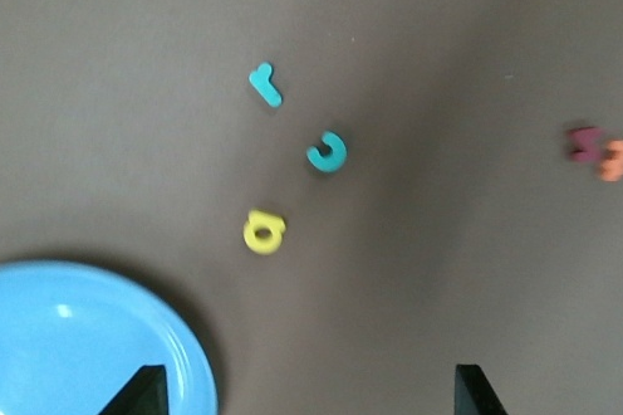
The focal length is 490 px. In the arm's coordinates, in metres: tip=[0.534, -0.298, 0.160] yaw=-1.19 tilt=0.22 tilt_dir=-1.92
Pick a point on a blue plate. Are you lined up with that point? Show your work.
Blue plate: pixel (42, 340)
Going straight down, the gripper lands at: (286, 227)
Offset right in the image: about -0.157 m
Offset up in the image: about -0.060 m
Image right, in the arm's axes = (cos(yaw), sin(yaw)) = (cos(-1.19), sin(-1.19)) = (0.372, -0.928)
Image up, in the arm's axes = (-sin(yaw), cos(yaw)) = (0.928, 0.372)
Move = offset right * image right + offset up * image up = -0.157 * (0.372, -0.928) + (-0.060) * (0.928, 0.372) = (-0.114, 0.123) m
New position = tip + move = (0.534, -0.298) + (-0.114, 0.123) = (0.420, -0.175) m
Distance to move = sqrt((-0.114)^2 + 0.123^2) = 0.168 m
Lined up (within 0.02 m)? 0.168 >= 0.02, so no
